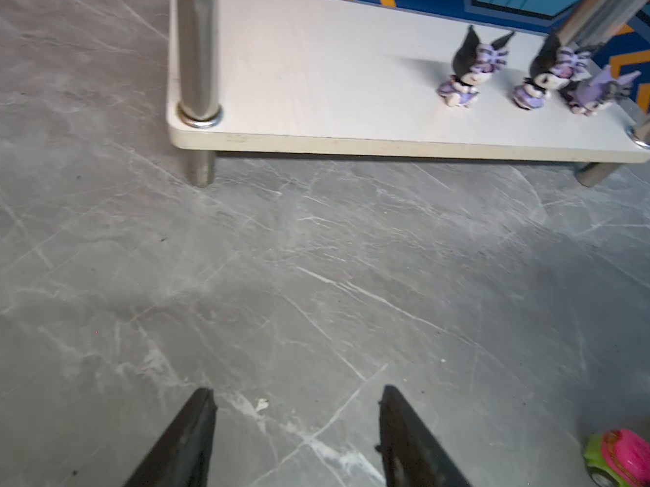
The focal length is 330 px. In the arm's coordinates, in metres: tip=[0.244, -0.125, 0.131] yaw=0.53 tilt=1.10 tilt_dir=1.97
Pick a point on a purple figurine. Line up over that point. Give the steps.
Purple figurine: at (480, 60)
Going straight down, the gripper lands at: (246, 434)
Offset right in the picture ≈ 0.152 m
Offset up in the picture ≈ 0.236 m
Picture right, in the arm's axes = (cos(yaw), sin(yaw)) = (cos(0.53), sin(0.53)) = (0.863, 0.506)
Picture up, in the arm's axes = (-sin(yaw), cos(yaw)) = (-0.506, 0.863)
Move = offset right × picture right + offset up × picture up = 0.152 × (0.863, 0.506) + 0.236 × (-0.506, 0.863) = (0.012, 0.281) m
New position = tip + move = (0.244, -0.125) + (0.012, 0.281) = (0.256, 0.156) m
Length of the move = √(0.012² + 0.281²) = 0.281 m
Already lined up (within 0.02 m)? 0.281 ≥ 0.02, so no
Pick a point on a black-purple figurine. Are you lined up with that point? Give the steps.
Black-purple figurine: at (558, 66)
Going straight down, the gripper lands at: (246, 434)
Offset right in the picture ≈ 0.234 m
Offset up in the picture ≈ 0.253 m
Picture right, in the arm's axes = (cos(yaw), sin(yaw)) = (cos(0.53), sin(0.53)) = (0.863, 0.506)
Picture up, in the arm's axes = (-sin(yaw), cos(yaw)) = (-0.506, 0.863)
Move = offset right × picture right + offset up × picture up = 0.234 × (0.863, 0.506) + 0.253 × (-0.506, 0.863) = (0.074, 0.337) m
New position = tip + move = (0.244, -0.125) + (0.074, 0.337) = (0.318, 0.212) m
Length of the move = √(0.074² + 0.337²) = 0.345 m
Lined up (within 0.02 m)? 0.345 ≥ 0.02, so no
